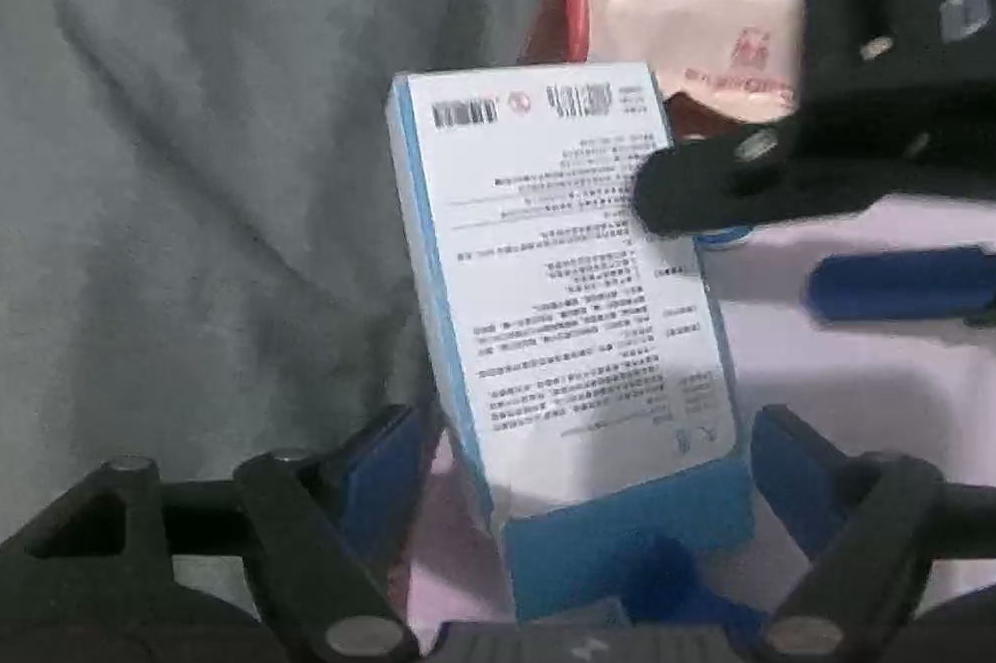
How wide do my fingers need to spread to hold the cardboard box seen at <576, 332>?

7 cm

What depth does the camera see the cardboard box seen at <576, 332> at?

17 cm

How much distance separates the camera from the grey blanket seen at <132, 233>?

14 cm

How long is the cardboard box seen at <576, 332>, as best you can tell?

12 cm

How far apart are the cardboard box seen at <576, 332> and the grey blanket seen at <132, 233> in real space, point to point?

10 cm

